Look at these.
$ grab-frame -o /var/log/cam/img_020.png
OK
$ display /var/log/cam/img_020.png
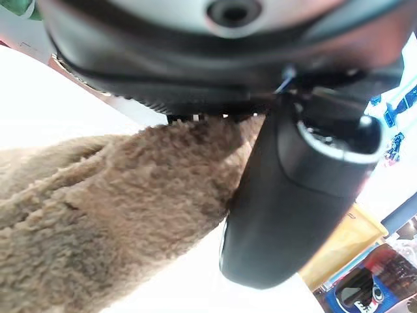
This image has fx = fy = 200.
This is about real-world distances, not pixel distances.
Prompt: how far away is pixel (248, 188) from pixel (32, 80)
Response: Approx. 8.6 inches

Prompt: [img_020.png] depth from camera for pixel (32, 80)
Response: Approx. 6.7 inches

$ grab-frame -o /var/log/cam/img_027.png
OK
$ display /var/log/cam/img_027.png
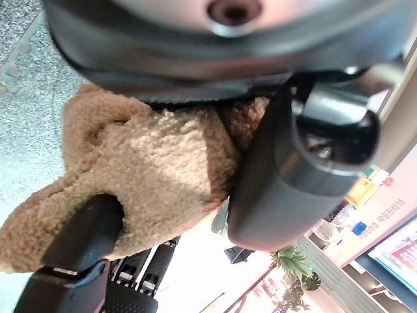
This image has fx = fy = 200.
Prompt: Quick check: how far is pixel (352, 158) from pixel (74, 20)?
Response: Approx. 3.2 inches

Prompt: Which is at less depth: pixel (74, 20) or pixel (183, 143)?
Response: Pixel (74, 20)

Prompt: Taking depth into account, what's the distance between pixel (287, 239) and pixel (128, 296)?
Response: Approx. 6.3 inches

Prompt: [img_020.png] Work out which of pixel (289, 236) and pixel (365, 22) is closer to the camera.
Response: Pixel (365, 22)

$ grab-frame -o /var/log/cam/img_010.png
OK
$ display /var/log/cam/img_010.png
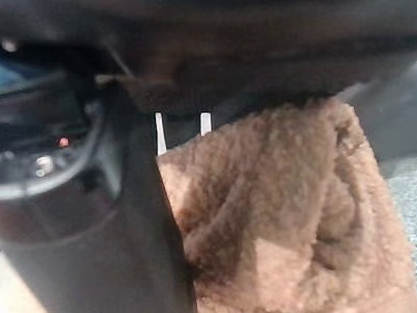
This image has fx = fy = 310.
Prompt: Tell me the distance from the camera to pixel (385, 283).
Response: Approx. 3.6 inches

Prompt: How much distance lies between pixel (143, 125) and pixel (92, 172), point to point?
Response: Approx. 0.7 inches

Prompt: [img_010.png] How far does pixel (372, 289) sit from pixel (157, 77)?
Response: Approx. 3.4 inches

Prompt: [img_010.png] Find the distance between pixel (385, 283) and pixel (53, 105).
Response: Approx. 4.0 inches

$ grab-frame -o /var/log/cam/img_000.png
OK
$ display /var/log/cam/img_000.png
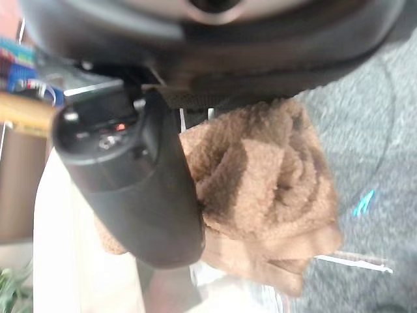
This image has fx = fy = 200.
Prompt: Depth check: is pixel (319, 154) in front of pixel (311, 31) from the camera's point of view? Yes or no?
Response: No

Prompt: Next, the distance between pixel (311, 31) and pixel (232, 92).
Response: Approx. 1.1 inches

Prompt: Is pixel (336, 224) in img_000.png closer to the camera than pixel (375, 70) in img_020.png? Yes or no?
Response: No

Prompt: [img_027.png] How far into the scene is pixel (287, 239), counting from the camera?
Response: Approx. 3.3 inches

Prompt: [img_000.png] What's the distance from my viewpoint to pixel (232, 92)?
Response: Approx. 2.7 inches

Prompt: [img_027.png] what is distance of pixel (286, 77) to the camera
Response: Approx. 2.4 inches

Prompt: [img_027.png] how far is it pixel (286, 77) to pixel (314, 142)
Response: Approx. 0.9 inches

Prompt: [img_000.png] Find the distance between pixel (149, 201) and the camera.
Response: Approx. 2.7 inches

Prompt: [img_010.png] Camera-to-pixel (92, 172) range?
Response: Approx. 2.1 inches

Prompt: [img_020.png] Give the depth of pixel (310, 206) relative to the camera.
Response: Approx. 2.4 inches

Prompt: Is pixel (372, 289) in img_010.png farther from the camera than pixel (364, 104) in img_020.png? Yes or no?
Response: Yes

